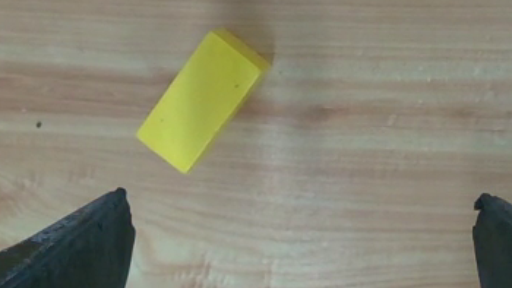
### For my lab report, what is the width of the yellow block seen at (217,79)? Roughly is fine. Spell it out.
twenty-four millimetres

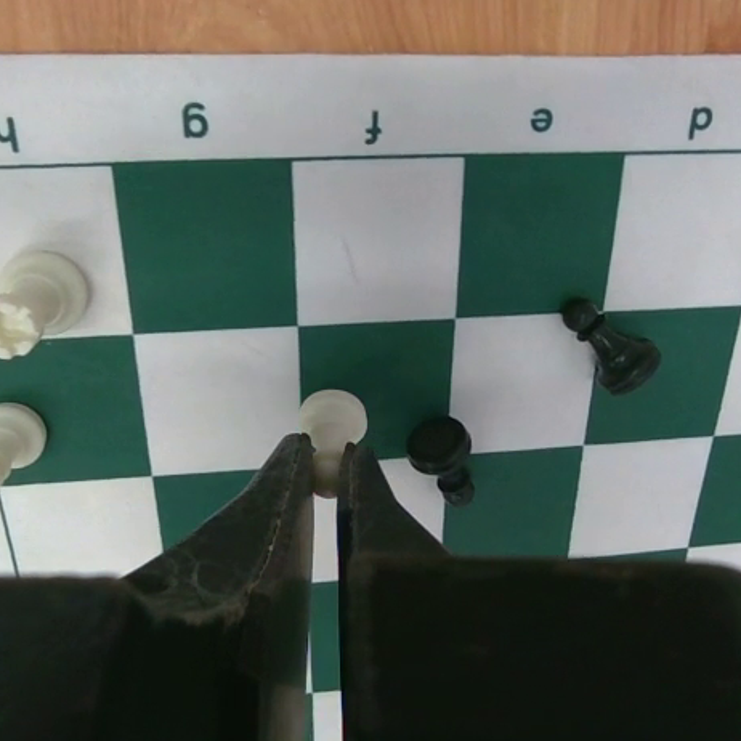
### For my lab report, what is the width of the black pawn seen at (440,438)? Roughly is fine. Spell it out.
thirteen millimetres

